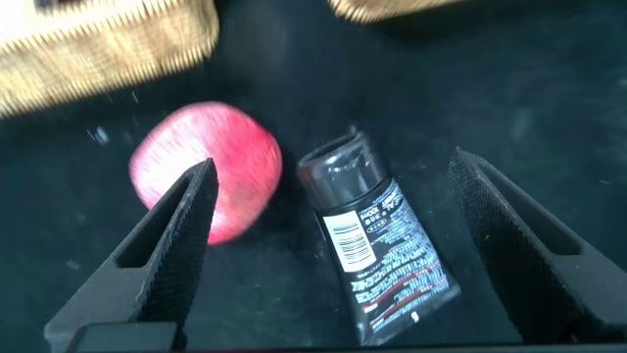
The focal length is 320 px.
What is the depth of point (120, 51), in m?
0.17
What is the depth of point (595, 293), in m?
0.07
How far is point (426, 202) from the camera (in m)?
0.21
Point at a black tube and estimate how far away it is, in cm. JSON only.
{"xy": [377, 249], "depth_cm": 17.8}
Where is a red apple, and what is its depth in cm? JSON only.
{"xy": [238, 169], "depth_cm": 14.8}
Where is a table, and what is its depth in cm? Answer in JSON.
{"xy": [549, 108], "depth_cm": 22.9}
